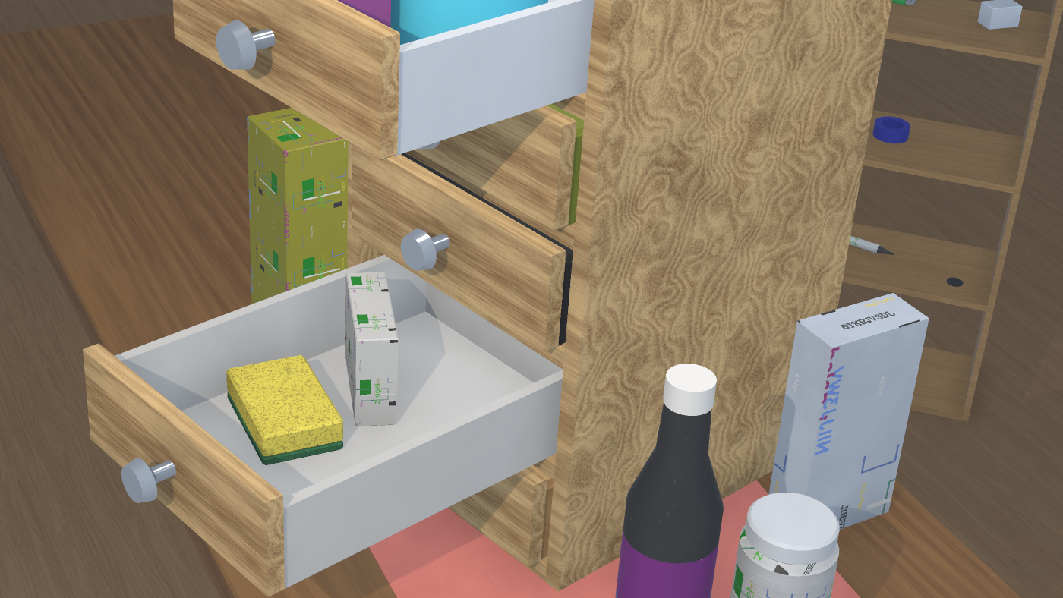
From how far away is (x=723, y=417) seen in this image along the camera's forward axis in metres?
1.267

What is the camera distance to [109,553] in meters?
2.267

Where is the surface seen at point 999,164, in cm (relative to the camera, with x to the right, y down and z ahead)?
(66.8, -19.2, 250.5)

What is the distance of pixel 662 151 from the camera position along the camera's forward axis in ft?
3.552

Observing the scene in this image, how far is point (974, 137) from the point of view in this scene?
2576 mm

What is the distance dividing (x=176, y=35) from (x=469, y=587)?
0.425m

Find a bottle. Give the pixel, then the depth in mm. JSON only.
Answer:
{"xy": [675, 498], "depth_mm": 1052}

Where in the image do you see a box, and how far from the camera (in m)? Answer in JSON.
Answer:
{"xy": [849, 406], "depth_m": 1.226}

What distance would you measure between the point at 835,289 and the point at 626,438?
0.219m

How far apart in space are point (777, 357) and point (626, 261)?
8.84 inches

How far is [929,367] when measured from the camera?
2.753 meters

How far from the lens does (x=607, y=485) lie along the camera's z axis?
3.935 feet

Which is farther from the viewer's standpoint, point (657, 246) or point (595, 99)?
point (657, 246)

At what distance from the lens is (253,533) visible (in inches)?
40.32

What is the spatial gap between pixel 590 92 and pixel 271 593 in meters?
0.350

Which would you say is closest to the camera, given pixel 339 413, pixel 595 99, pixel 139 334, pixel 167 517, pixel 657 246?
pixel 595 99

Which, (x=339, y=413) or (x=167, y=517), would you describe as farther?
(x=167, y=517)

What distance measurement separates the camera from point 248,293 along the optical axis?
152.8 cm

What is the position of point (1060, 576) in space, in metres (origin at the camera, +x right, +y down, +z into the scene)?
(0.707, 0.371, 2.346)
